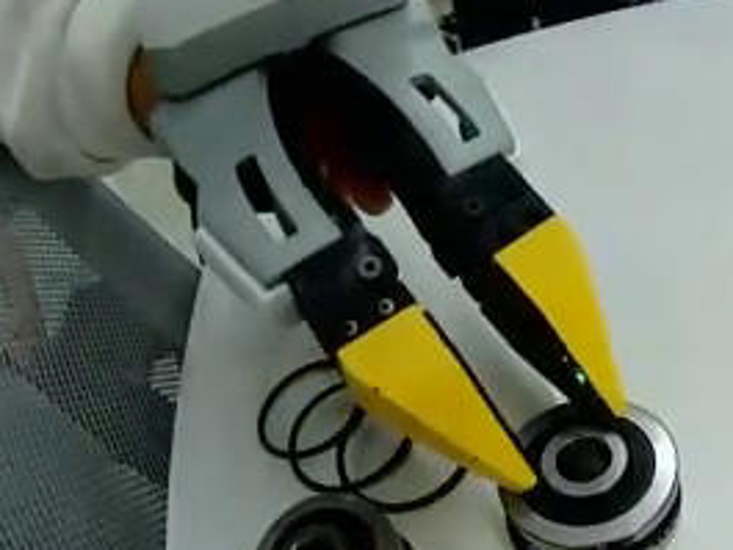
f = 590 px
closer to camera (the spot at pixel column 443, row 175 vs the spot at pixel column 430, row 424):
the spot at pixel column 430, row 424
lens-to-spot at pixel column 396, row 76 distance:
152 mm
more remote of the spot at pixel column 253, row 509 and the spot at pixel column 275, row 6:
the spot at pixel column 253, row 509
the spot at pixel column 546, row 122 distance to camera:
329 mm
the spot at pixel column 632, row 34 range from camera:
444 mm
